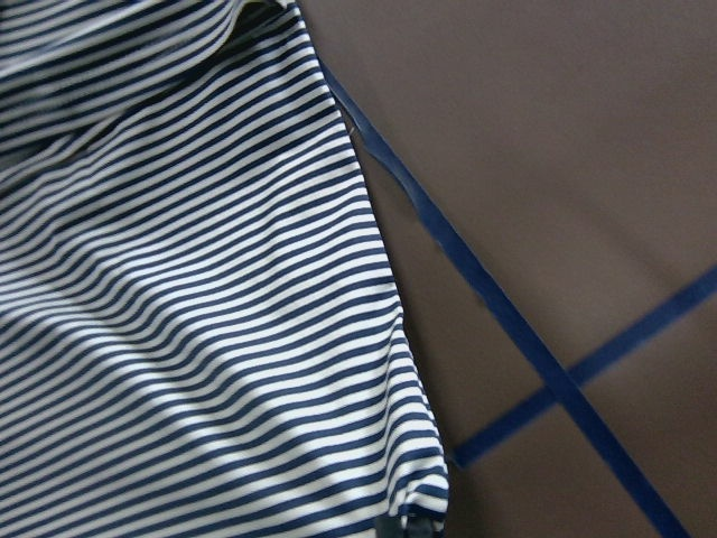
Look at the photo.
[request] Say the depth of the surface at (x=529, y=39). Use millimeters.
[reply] I'd estimate 233 mm.
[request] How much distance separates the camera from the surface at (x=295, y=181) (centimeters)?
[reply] Maybe 24.6 cm.
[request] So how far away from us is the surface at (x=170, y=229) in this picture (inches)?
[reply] 10.1 in.
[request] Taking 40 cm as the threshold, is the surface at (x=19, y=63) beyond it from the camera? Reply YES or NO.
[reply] NO
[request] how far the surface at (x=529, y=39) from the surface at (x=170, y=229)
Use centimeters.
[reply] Somewhere around 19.1 cm.
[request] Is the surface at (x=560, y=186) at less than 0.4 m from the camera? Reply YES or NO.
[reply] YES
